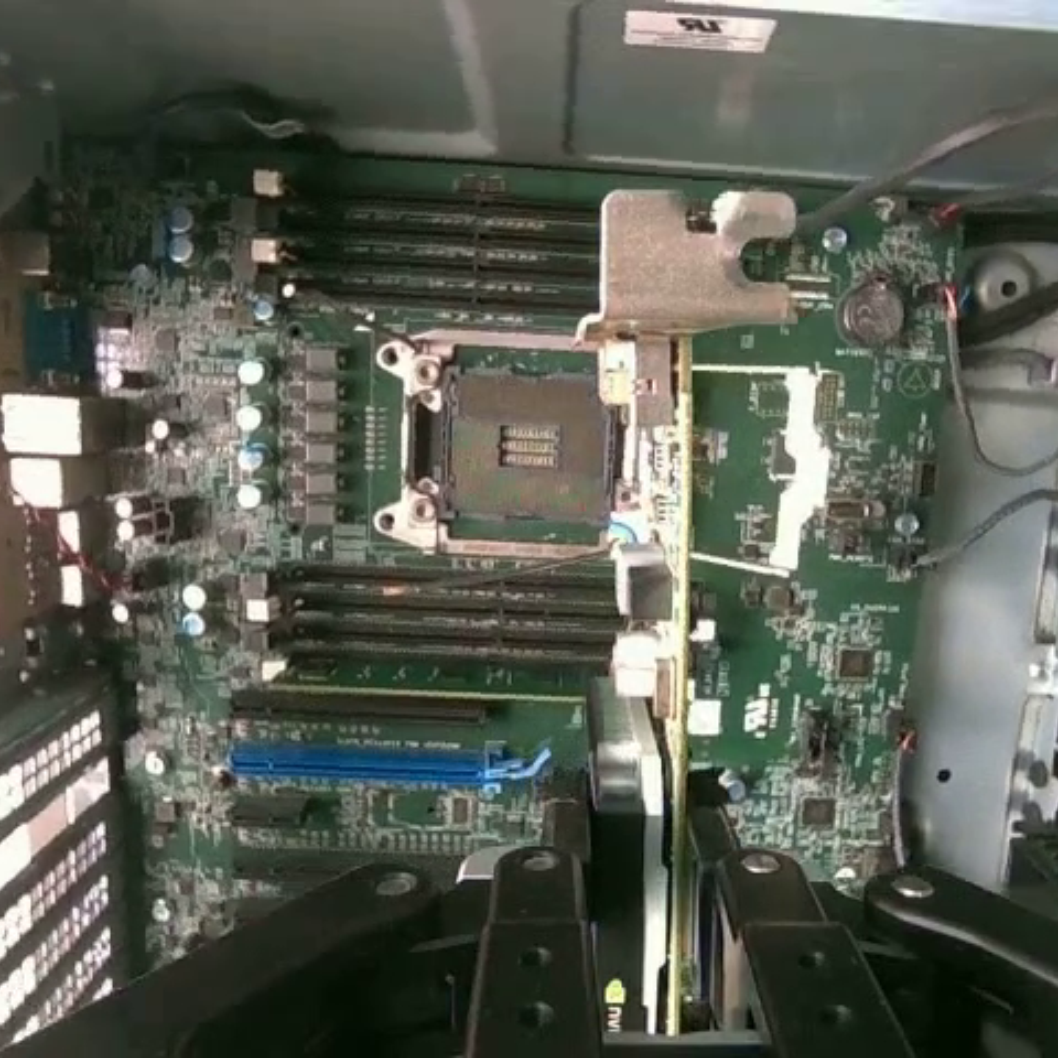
Operator: How broad is the square processor socket at (530,439)? A rough figure will do.
Robot: 0.06 m.
